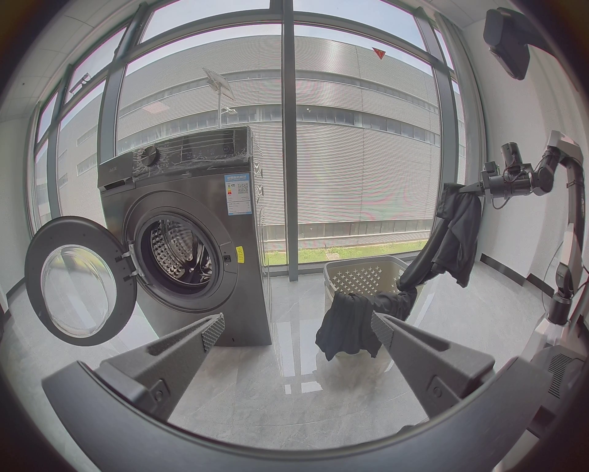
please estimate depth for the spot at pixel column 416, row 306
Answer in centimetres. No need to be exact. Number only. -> 76
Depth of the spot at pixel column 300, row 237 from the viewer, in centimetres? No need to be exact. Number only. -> 117
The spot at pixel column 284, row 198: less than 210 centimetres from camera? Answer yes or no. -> Yes.
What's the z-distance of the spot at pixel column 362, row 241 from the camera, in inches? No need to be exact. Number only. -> 50
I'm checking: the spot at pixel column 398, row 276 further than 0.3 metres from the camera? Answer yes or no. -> Yes.
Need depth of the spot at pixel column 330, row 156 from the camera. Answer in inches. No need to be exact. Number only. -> 38
